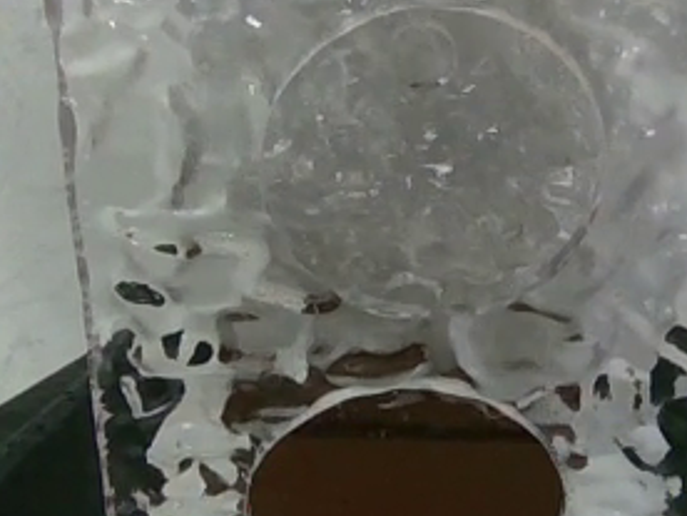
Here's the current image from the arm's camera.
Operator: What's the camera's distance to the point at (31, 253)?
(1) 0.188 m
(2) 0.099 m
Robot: (1)
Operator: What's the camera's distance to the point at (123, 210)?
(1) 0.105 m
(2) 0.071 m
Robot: (1)
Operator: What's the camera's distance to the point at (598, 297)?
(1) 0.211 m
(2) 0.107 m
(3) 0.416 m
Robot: (2)
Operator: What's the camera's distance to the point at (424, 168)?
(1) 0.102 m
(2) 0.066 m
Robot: (1)
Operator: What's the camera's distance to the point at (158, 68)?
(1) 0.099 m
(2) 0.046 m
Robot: (1)
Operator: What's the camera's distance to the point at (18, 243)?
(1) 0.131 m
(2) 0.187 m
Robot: (2)
